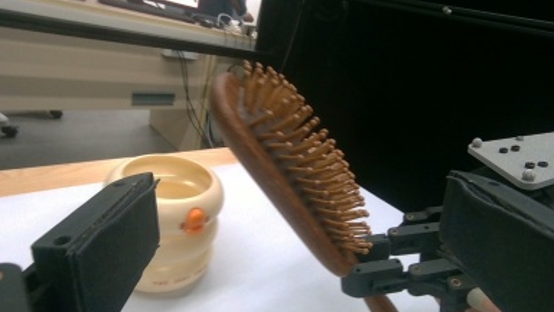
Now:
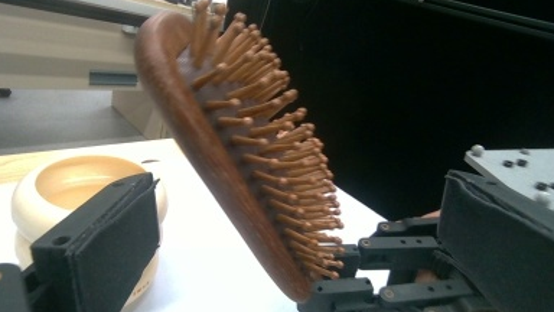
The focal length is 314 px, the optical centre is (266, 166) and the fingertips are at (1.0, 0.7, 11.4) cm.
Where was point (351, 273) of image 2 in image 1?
[383, 257]
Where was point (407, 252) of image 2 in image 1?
[431, 235]
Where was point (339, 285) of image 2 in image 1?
[374, 266]
